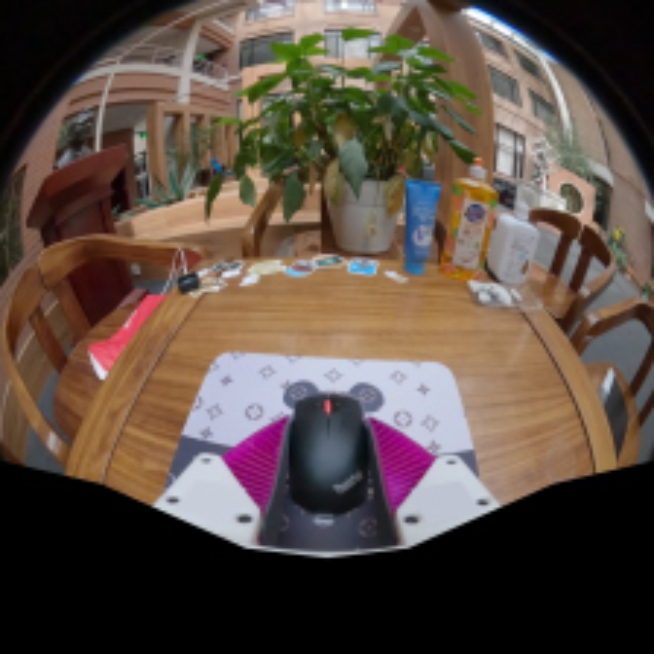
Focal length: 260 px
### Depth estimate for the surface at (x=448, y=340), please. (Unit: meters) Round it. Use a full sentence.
From where the picture was taken, the surface at (x=448, y=340) is about 0.29 meters away.

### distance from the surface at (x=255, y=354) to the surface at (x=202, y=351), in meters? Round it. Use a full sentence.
The distance from the surface at (x=255, y=354) to the surface at (x=202, y=351) is 0.07 meters.

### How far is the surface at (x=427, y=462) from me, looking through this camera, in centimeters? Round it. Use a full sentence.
The z-distance from the camera to the surface at (x=427, y=462) is 10 centimeters.

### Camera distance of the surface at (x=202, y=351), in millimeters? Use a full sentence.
The camera sees the surface at (x=202, y=351) at a depth of 277 millimeters.

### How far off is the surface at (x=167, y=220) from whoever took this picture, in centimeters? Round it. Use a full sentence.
From where the picture was taken, the surface at (x=167, y=220) is about 185 centimeters away.

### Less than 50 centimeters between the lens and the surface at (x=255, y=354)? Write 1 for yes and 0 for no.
1

